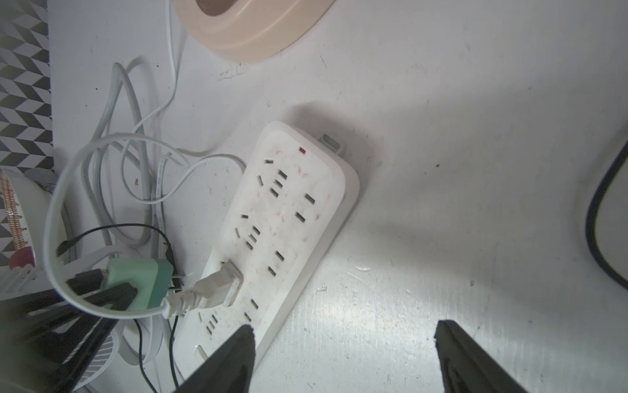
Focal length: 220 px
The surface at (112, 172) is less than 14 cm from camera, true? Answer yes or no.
no
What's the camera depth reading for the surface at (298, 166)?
13.7 cm
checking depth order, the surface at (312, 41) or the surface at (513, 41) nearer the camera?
the surface at (513, 41)
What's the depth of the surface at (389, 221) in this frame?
13.6 cm
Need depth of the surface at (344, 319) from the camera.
15.2 cm
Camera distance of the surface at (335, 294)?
15.4 cm
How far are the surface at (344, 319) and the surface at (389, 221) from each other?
7.1 cm
